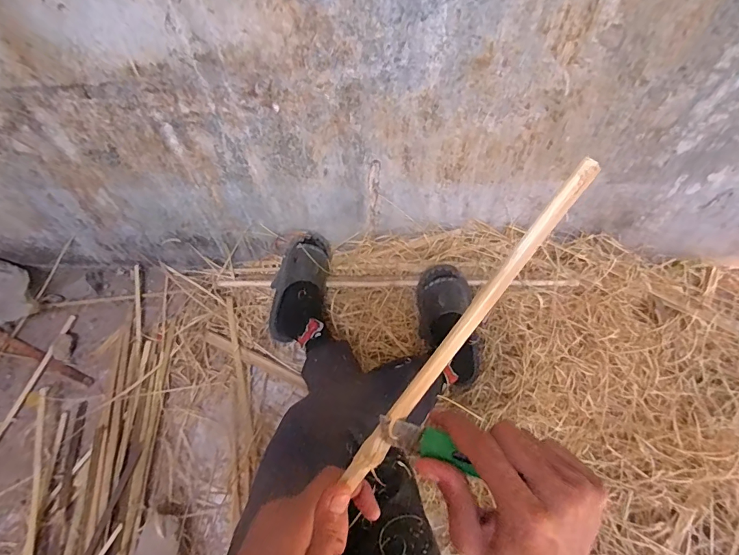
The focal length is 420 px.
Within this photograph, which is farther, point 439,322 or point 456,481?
point 439,322

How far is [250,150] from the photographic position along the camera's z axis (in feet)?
2.89

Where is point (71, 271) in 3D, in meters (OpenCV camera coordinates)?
(-0.861, -0.016, 1.203)

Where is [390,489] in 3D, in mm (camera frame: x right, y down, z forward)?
(31, 314, 615)

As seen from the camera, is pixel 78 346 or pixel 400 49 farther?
pixel 78 346

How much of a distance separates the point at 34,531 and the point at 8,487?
13.3cm

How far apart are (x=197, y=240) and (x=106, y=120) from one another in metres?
0.38

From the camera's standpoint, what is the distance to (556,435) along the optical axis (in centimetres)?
89.2

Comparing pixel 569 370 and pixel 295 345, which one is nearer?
pixel 569 370

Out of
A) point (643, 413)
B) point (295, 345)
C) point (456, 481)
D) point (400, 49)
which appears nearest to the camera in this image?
point (456, 481)

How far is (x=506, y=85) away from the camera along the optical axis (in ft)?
2.44

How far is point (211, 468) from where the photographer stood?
3.012 ft

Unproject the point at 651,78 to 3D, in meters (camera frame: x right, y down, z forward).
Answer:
(0.491, -0.346, 0.724)

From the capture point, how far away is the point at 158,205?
1.03m

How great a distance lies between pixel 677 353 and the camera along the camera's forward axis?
902 millimetres

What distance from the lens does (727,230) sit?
1.02 m

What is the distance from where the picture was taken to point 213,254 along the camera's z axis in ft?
3.83

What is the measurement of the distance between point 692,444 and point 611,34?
2.538ft

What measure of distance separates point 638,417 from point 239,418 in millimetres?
864

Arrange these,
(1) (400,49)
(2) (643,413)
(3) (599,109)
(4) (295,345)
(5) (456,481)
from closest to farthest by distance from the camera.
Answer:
(5) (456,481) < (1) (400,49) < (3) (599,109) < (2) (643,413) < (4) (295,345)

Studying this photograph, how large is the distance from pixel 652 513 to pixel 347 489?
2.627 feet

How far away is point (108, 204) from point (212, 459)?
2.154ft

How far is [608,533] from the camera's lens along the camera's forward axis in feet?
2.58
